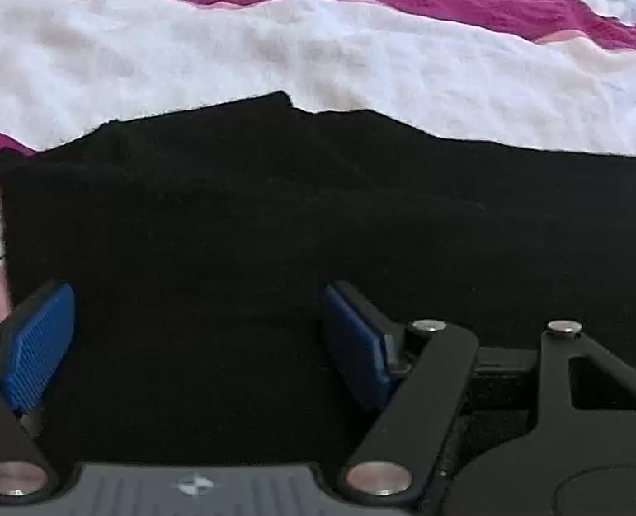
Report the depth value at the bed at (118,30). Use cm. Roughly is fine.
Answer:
31
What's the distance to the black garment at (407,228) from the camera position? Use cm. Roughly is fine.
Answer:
21
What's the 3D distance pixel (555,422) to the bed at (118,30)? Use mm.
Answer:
308
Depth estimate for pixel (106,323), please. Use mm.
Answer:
154
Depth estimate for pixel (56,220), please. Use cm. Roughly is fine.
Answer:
18
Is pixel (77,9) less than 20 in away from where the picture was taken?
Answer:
yes
